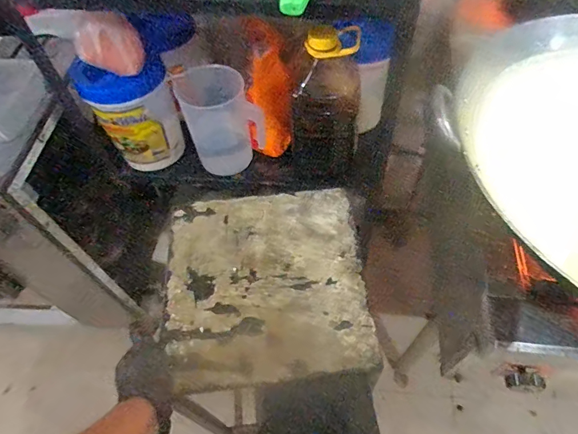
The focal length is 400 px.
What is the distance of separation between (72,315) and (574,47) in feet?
5.10

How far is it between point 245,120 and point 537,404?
1075 millimetres

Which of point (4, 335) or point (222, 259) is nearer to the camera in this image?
point (222, 259)

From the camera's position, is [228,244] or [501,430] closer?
[228,244]

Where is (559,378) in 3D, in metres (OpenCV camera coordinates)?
(0.744, 0.443, 1.056)

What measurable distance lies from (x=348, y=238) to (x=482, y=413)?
32.23 inches

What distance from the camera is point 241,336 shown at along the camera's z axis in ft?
1.86

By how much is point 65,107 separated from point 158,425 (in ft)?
2.19

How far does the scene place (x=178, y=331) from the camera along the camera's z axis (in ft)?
1.87

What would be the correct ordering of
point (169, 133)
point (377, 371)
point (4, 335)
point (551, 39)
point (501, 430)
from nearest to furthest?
1. point (377, 371)
2. point (551, 39)
3. point (169, 133)
4. point (501, 430)
5. point (4, 335)

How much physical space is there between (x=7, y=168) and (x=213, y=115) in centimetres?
37.6

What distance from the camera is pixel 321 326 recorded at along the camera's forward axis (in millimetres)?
557

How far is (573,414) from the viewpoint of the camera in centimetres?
103.4

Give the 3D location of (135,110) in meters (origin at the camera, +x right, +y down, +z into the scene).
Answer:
(-0.293, -0.205, 0.793)

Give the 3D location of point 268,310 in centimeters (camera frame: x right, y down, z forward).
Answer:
(-2.7, 13.3, 58.0)

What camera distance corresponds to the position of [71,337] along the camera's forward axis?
4.693ft

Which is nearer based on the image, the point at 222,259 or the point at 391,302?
the point at 222,259

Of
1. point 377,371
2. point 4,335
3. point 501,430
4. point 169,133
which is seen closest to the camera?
point 377,371

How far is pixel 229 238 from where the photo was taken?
2.150 feet

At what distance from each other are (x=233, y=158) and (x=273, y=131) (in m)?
0.13

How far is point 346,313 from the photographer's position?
56.3 centimetres

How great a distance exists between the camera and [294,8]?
52.1 centimetres

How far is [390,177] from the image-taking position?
1222 mm
